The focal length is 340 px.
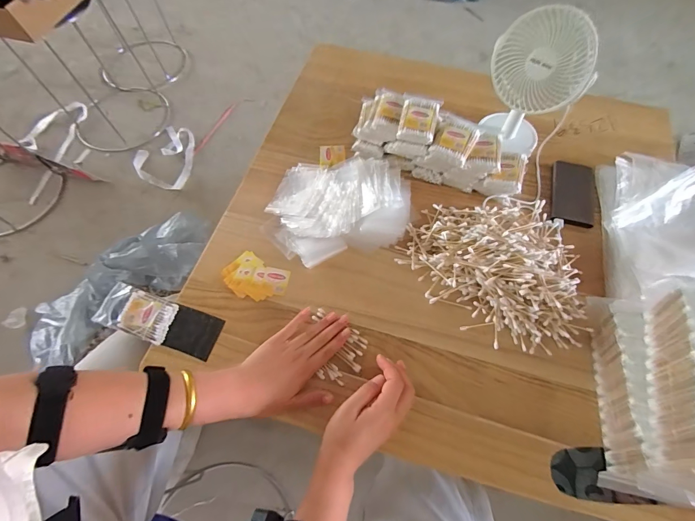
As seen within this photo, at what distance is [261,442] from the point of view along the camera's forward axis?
86.8cm

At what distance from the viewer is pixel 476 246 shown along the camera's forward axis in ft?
1.59

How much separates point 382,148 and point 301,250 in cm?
22.9

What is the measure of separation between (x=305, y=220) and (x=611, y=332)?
0.46 metres

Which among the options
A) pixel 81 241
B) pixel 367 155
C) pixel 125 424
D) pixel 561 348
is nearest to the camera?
pixel 125 424

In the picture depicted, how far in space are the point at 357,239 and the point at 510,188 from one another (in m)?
0.25

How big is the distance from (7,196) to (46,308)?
1.968 ft

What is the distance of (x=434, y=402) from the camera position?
446 millimetres

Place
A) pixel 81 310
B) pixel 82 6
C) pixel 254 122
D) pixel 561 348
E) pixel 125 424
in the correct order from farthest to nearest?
pixel 254 122 > pixel 82 6 > pixel 81 310 > pixel 561 348 > pixel 125 424

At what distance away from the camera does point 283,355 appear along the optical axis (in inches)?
17.66

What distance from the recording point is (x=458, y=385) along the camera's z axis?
45.6 cm

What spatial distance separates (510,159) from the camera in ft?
1.77

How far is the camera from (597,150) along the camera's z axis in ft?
2.05

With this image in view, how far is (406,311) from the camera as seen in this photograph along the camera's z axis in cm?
50.8

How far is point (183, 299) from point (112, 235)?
33.25 inches

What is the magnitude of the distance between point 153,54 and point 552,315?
186.8cm

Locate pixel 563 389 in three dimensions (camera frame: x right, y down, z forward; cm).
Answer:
(29.3, 17.4, 44.5)

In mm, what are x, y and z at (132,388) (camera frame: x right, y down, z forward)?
(-209, 126, 344)

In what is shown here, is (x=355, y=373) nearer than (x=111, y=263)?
Yes

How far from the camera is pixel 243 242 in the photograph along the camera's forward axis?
0.57 metres

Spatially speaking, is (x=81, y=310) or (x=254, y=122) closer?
(x=81, y=310)

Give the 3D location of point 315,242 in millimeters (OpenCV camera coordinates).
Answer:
(-49, -28, 545)

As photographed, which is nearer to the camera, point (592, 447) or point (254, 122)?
point (592, 447)
